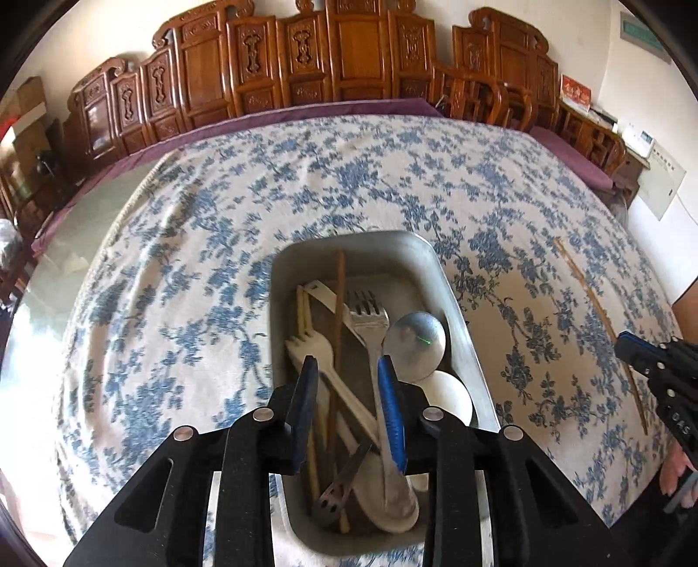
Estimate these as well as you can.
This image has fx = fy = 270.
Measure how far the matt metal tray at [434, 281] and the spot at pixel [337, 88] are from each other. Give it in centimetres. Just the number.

115.9

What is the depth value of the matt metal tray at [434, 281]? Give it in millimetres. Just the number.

198

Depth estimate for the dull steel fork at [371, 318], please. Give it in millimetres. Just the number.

195

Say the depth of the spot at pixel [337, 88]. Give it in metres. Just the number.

0.918

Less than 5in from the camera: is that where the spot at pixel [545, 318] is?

No

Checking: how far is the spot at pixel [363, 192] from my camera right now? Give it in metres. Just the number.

0.323

